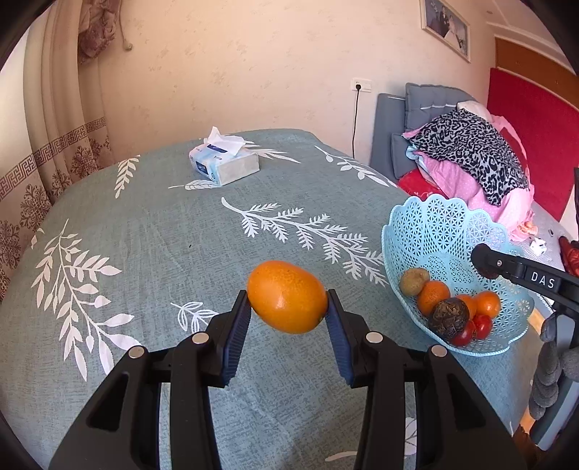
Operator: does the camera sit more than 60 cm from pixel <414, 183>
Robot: yes
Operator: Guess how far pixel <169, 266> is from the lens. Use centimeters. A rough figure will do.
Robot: 24 cm
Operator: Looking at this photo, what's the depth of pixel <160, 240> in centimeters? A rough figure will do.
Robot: 28 cm
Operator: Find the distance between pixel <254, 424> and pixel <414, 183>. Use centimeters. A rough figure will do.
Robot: 155 cm
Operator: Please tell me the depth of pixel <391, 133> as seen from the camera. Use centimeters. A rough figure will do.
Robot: 134 cm
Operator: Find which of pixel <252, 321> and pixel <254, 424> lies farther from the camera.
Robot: pixel <252, 321>
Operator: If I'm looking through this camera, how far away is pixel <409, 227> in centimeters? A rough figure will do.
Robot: 26 cm
